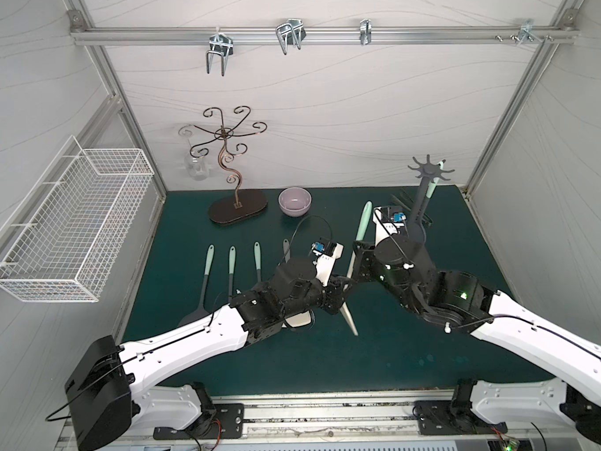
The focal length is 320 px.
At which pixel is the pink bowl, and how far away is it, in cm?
(295, 202), 114.3 cm
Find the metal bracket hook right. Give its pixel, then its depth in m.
(525, 32), 0.786 m
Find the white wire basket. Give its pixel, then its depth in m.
(62, 238), 0.695 m
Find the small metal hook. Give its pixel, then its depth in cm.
(365, 35), 79.5 cm
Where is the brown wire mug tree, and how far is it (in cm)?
(243, 206), 115.9 cm
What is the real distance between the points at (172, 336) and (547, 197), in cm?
96.0
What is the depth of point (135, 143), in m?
1.06
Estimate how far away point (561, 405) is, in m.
0.49
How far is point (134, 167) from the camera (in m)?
0.74
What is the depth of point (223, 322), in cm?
52.4
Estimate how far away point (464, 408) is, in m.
0.64
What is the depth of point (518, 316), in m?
0.44
